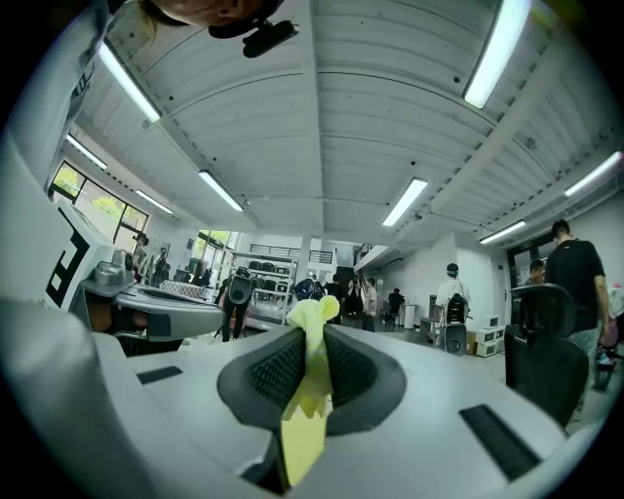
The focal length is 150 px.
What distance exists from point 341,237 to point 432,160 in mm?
2878

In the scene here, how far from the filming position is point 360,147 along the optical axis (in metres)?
1.663

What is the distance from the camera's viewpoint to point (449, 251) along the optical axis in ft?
9.877

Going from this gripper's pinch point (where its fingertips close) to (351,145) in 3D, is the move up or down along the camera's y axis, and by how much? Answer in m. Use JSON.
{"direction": "up", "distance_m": 1.451}

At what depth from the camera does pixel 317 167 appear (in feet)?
6.228

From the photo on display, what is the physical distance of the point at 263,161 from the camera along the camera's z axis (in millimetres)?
2052

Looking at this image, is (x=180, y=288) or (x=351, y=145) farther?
(x=180, y=288)

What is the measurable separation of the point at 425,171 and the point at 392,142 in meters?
0.753

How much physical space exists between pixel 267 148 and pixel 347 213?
2.174m

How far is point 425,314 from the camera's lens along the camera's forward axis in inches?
138.64

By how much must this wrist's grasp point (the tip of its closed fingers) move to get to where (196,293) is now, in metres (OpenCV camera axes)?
(-3.008, 1.008, 2.947)

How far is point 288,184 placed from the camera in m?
2.579

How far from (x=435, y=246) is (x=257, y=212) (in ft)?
16.538

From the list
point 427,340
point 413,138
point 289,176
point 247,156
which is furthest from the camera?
point 427,340

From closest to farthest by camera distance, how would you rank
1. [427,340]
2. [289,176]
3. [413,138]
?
1. [413,138]
2. [289,176]
3. [427,340]

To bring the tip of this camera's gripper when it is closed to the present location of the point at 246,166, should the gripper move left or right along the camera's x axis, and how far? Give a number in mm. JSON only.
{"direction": "left", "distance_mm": 1169}

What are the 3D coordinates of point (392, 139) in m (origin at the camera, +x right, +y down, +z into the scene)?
(0.955, -1.397, 1.444)

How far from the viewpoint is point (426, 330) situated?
3.096m

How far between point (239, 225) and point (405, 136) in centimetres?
463.8

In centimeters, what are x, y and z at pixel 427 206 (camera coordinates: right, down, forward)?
(220.1, -90.4, 241.8)

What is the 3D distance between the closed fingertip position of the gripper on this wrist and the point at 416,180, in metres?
2.103

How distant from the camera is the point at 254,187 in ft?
8.942

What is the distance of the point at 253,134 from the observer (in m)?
1.575

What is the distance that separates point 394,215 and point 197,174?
377.8 centimetres

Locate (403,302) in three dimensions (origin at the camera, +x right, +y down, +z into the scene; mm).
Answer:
(2861, 1658, 4264)

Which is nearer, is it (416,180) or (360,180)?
(416,180)

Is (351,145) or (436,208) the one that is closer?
(351,145)
